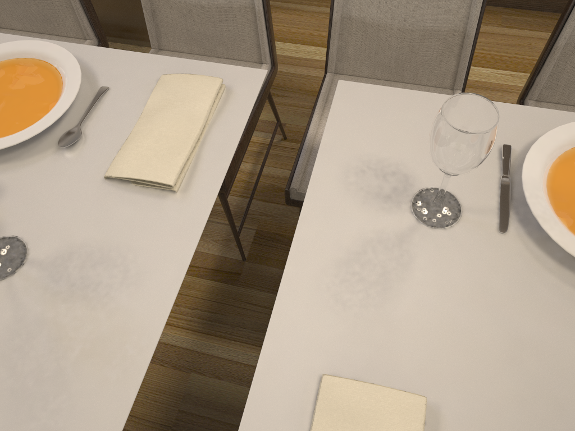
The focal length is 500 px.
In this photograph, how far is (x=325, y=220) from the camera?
83cm

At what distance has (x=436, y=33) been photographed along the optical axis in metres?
1.29

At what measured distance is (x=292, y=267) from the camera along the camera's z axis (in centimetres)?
79

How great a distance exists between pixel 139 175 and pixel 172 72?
0.29 m

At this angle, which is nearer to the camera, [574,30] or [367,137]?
[367,137]

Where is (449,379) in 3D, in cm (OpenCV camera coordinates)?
(22, 25, 68)

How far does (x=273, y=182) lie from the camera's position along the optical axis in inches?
71.8

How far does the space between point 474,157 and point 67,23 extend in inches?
55.9

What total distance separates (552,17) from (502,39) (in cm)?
29

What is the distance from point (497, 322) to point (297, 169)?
0.64m

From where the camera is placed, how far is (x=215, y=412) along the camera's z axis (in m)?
1.39

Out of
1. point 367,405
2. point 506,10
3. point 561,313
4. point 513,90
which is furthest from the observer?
point 506,10

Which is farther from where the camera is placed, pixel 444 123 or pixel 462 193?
pixel 462 193

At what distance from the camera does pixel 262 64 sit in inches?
59.5

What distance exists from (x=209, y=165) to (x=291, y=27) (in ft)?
5.23

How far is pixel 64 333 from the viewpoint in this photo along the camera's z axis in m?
0.75

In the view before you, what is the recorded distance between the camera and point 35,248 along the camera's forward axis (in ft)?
2.73

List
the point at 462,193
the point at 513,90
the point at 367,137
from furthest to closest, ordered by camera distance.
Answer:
the point at 513,90
the point at 367,137
the point at 462,193

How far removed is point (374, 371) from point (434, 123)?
352mm

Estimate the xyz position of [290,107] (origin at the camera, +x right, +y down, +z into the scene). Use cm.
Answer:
(1, -36, 203)

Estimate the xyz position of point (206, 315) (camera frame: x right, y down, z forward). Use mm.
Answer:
(-253, 375, 1548)

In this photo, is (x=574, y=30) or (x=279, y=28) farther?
(x=279, y=28)

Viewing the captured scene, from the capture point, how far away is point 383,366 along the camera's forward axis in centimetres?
70
